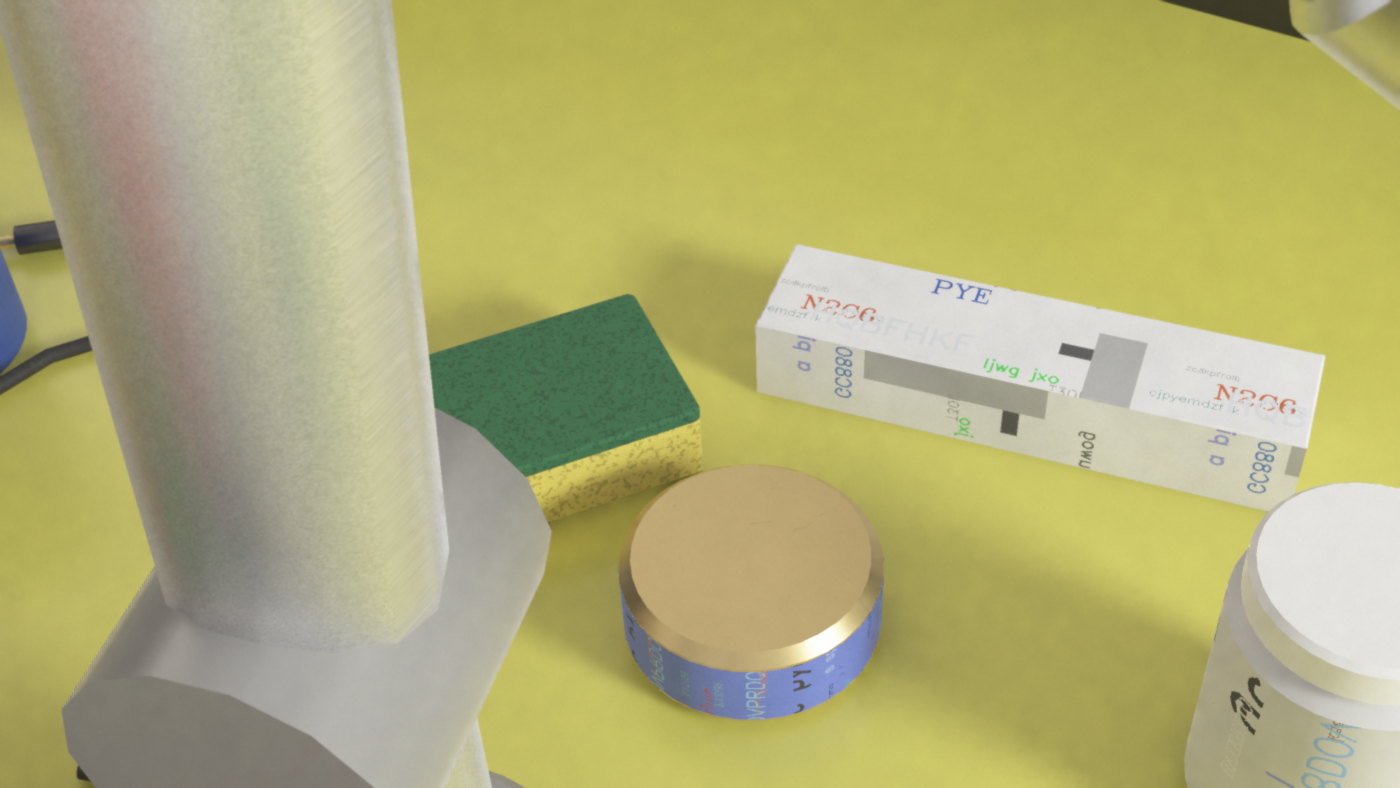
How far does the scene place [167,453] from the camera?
1.127 feet

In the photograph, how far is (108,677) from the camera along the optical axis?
38.3 cm

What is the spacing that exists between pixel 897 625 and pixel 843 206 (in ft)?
0.706

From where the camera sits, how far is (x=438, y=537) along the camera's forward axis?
1.310ft

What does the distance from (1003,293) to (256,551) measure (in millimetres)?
384

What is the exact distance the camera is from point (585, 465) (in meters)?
0.649

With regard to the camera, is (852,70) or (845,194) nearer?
(845,194)

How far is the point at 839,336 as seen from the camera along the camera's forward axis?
67.2 cm

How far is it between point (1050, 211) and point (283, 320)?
1.651 feet

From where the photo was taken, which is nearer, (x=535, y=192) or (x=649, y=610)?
(x=649, y=610)

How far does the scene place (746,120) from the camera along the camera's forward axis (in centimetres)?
82.0

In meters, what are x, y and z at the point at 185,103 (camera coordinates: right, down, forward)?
(-0.077, -0.043, 0.282)

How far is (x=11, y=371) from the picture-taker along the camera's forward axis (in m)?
0.718

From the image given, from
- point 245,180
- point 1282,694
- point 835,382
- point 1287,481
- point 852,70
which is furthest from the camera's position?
point 852,70

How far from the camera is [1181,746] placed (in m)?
0.589

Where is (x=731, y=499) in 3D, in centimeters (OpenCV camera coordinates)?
(1.0, 3.5, 62.1)

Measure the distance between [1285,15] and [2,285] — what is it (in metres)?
0.554
